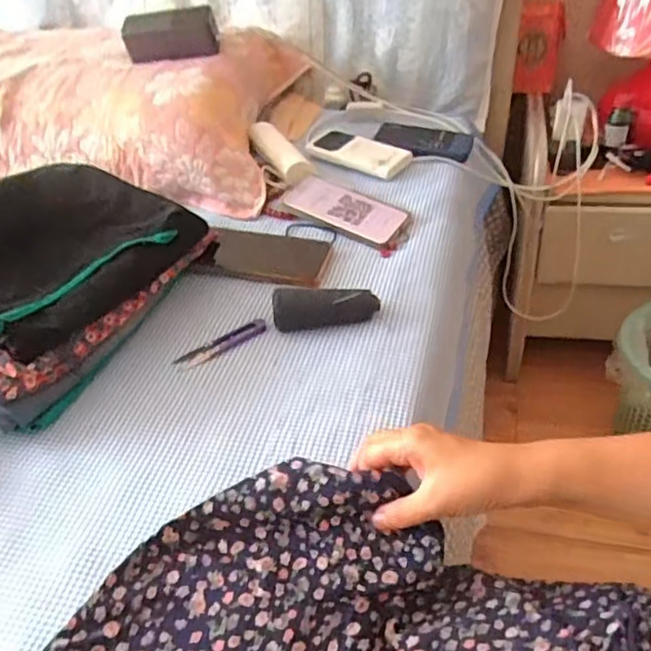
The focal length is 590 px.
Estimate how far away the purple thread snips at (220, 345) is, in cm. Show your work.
Opposite edges: (174, 365), (265, 320)
True size ≈ 10.5 cm
Size in the image = √((265 − 174)² + (365 − 320)²) = 102 px
Depth = focal length × true size / size in the image = 590 × 10.5 / 102 = 60.7 cm
